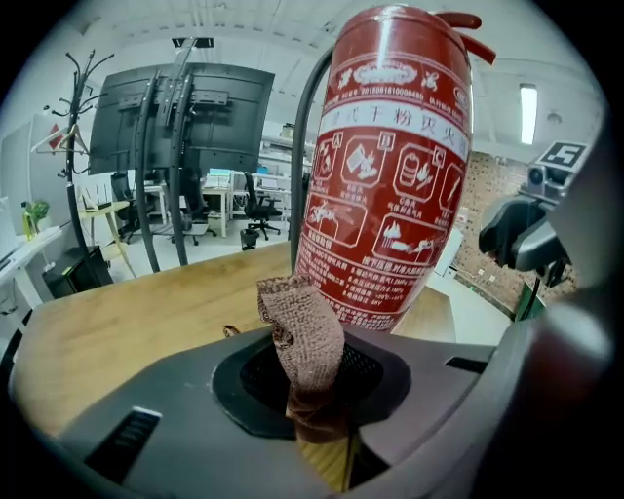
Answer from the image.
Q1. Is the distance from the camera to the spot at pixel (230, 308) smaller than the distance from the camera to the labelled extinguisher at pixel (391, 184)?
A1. no

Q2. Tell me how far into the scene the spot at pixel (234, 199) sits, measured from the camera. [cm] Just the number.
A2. 283

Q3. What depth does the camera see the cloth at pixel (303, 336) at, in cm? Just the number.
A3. 7

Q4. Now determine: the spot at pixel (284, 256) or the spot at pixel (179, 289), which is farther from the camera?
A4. spot at pixel (284, 256)

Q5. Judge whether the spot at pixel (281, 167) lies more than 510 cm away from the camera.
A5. no

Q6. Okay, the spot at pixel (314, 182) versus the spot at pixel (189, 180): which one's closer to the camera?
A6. spot at pixel (314, 182)

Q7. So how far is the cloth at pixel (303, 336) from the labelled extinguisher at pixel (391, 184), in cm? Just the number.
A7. 9

